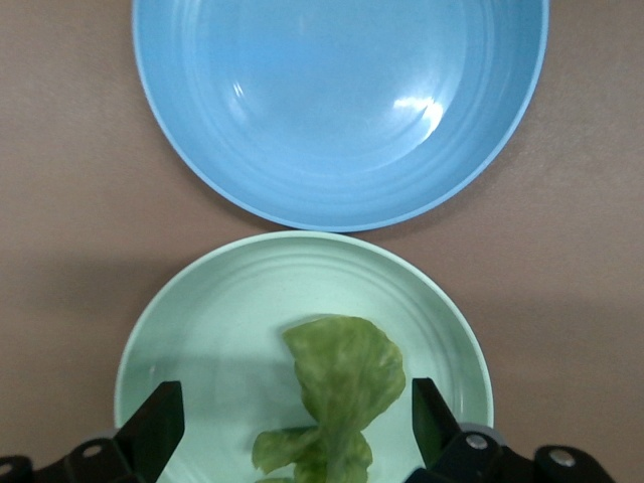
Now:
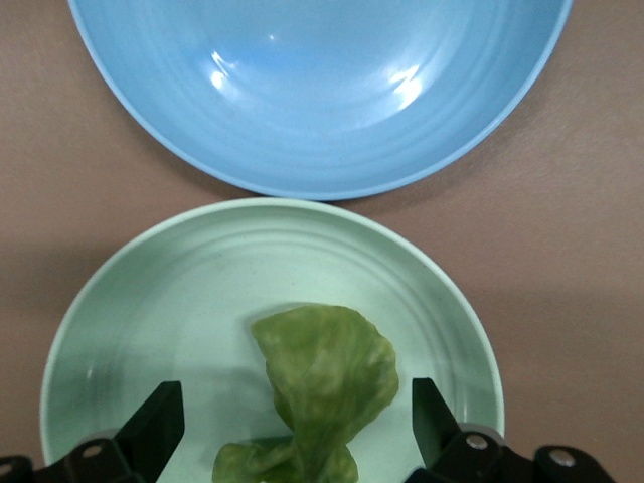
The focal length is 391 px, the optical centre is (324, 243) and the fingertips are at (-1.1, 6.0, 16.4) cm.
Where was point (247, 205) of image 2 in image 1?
[278, 237]
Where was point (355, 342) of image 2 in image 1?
[369, 347]
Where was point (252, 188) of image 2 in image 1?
[283, 222]
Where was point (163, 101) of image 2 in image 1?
[211, 151]
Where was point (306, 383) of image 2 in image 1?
[329, 380]
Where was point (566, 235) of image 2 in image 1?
[546, 255]
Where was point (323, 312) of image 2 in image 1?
[342, 322]
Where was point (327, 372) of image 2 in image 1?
[346, 372]
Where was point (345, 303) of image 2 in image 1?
[360, 314]
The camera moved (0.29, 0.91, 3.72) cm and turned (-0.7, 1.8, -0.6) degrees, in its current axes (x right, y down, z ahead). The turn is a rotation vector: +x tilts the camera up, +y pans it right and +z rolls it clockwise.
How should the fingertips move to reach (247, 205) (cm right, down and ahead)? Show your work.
In image 1: (278, 237)
Lens distortion: small
Corrected for the turn = (278, 237) rotated by (0.7, -1.8, 0.6) degrees = (266, 232)
Disparity in y = 232 - 205 = 27 px
Pixels from centre = 232 - 243 = -11 px
Depth = (focal length · move down - pixels from centre · move ahead) / disparity = (391 · 0.91 - (-11) · 3.72) / 27 = (355.81 - (-40.92)) / 27 = 396.73 / 27 = 14.7 cm
Right of the camera = (x - centre x) · depth / focal length = (247 - 324) · 14.7 / 391 = -2.9 cm
Down from the camera = (y - centre y) · depth / focal length = (205 - 243) · 14.7 / 391 = -1.4 cm
From the fingertips = (right, down, depth) - fingertips = (-2.9, -1.4, 14.7) - (-1.1, 6.0, 16.4) = (-1.8, -7.4, -1.7) cm
Between the fingers? no
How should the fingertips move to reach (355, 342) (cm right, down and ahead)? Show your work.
In image 1: (369, 347)
Lens distortion: small
Corrected for the turn = (369, 347) rotated by (0.7, -1.8, 0.6) degrees = (355, 342)
Disparity in x = 355 - 355 = 0 px, too small to triangulate
Estimated depth ≈ 15.9 cm
Right of the camera = (x - centre x) · depth / focal length = (355 - 324) · 15.9 / 391 = 1.3 cm
Down from the camera = (y - centre y) · depth / focal length = (342 - 243) · 15.9 / 391 = 4.0 cm
From the fingertips = (right, down, depth) - fingertips = (1.3, 4.0, 15.9) - (-1.1, 6.0, 16.4) = (2.4, -2.0, -0.5) cm
Between the fingers? no
